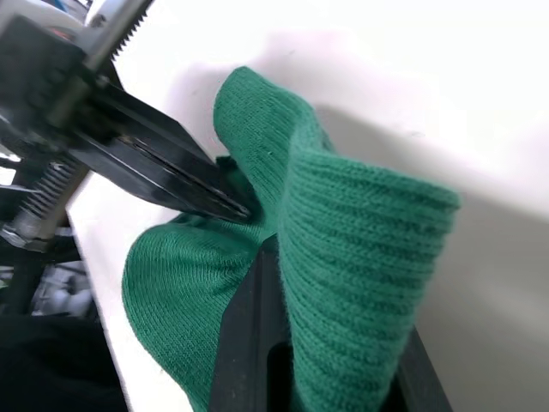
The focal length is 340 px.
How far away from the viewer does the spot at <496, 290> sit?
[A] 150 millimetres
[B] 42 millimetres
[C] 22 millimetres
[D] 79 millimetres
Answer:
[D] 79 millimetres
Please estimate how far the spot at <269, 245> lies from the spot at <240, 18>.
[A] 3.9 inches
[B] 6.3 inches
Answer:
[B] 6.3 inches
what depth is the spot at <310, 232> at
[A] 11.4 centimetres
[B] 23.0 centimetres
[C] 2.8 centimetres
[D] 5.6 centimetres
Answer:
[D] 5.6 centimetres
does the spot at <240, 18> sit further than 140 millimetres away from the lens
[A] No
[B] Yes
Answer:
[B] Yes
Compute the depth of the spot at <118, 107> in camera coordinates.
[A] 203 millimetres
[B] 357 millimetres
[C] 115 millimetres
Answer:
[C] 115 millimetres
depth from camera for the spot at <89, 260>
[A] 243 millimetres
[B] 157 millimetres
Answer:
[A] 243 millimetres
